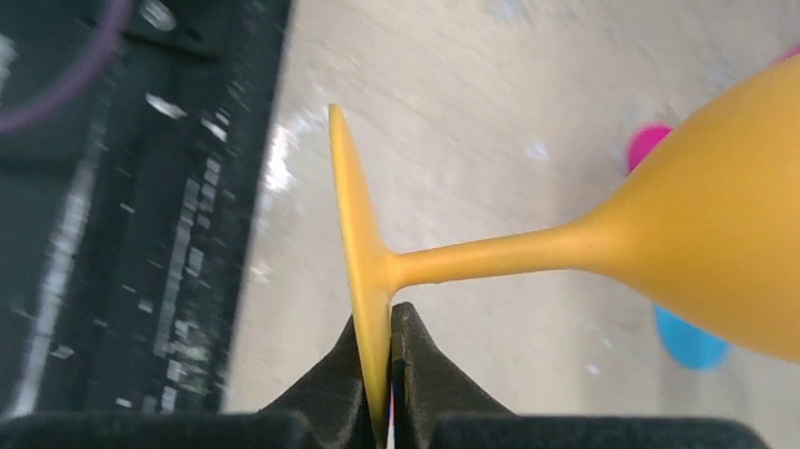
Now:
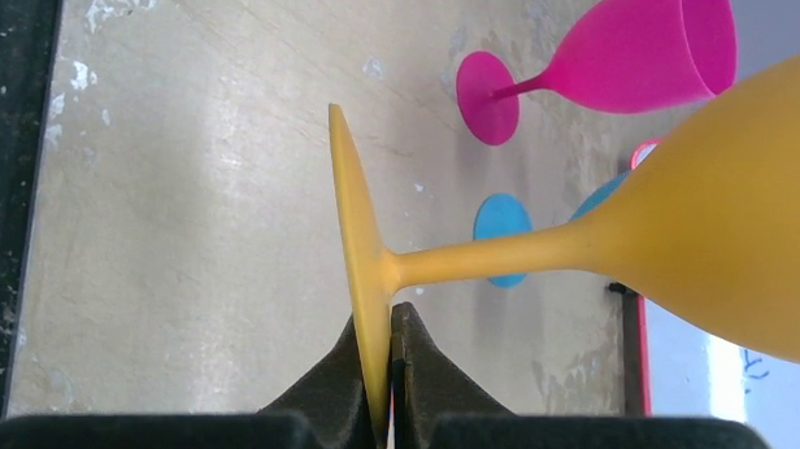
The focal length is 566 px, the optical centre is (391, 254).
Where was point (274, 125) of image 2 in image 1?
[442, 210]
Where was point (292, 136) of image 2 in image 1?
[459, 219]
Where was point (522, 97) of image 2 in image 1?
hidden
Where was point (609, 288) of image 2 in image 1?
out of view
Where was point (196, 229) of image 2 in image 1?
hidden
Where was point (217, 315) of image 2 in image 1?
hidden
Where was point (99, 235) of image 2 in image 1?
[292, 308]
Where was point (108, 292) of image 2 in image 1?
[297, 357]
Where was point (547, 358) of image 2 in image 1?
out of view
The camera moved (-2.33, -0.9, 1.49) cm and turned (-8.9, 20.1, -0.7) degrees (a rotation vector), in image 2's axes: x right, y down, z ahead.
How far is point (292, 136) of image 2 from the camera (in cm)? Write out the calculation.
Match in image 1: (459, 219)
Lens distortion: small
Without the rotation = (459, 219) rotated by (8.9, -20.1, 0.7) degrees = (258, 126)
Disparity in x = 258 − 292 = -34 px
Pixels from centre = 258 − 391 = -133 px
Depth = (focal length × move right − pixels from centre × move ahead) ÷ disparity = (566 × (-2.33) − (-133) × 1.49) ÷ (-34) = (-1318.78 − (-198.17)) ÷ (-34) = -1120.61 ÷ (-34) = 33.0 cm
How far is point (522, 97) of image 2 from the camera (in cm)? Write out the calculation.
Match in image 1: hidden, so can't triangulate
Estimated depth ≈ 47.7 cm
